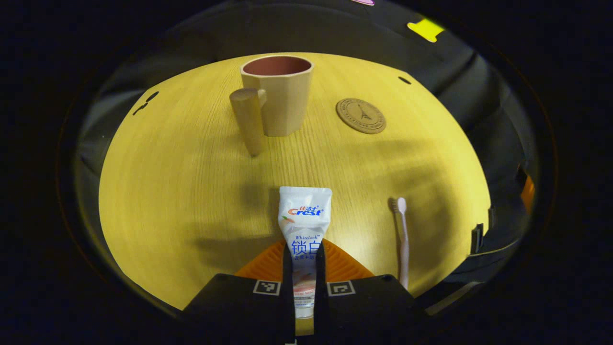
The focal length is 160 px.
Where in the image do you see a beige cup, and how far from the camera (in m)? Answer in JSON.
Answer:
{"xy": [280, 98], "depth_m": 0.129}

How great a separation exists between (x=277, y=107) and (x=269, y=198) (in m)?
0.115

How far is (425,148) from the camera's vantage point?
0.232 meters

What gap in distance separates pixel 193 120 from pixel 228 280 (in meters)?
0.275

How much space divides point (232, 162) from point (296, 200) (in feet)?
0.358

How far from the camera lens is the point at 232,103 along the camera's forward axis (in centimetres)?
9.4

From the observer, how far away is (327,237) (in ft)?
0.538

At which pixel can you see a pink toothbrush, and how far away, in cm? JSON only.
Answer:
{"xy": [404, 252], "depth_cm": 15.8}

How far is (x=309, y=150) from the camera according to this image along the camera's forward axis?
20.0cm

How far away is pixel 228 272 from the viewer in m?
0.134

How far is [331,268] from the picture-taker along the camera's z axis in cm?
9.1

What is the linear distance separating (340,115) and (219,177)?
209mm

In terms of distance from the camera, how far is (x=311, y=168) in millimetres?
192

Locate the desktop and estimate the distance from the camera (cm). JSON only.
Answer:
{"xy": [181, 191], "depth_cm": 16.0}

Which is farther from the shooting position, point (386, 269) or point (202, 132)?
point (202, 132)

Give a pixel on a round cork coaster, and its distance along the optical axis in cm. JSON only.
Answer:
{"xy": [361, 116], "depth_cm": 23.2}

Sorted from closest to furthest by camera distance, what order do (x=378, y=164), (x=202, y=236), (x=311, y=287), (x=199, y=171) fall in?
1. (x=311, y=287)
2. (x=202, y=236)
3. (x=199, y=171)
4. (x=378, y=164)

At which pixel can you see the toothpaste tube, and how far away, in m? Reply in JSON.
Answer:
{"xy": [305, 230], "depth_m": 0.125}

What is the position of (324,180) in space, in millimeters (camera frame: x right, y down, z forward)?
(24, 5, 188)

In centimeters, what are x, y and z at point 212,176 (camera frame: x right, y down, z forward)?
(-12.0, -0.2, 17.4)

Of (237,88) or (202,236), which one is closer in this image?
(202,236)

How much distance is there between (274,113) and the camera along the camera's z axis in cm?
15.2
